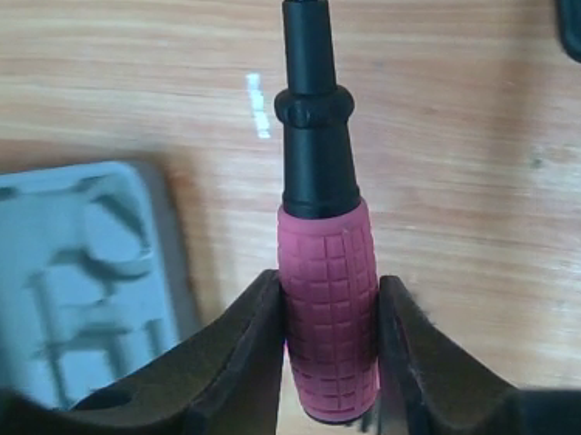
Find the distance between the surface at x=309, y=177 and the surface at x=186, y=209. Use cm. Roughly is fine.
Roughly 15cm
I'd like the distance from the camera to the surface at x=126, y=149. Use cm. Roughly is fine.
Roughly 27cm
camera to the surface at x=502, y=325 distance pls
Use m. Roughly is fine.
Roughly 0.23m
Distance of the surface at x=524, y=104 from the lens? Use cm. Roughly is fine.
Roughly 20cm
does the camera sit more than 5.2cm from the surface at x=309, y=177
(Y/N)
Y
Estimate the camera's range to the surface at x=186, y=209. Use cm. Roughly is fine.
Roughly 26cm
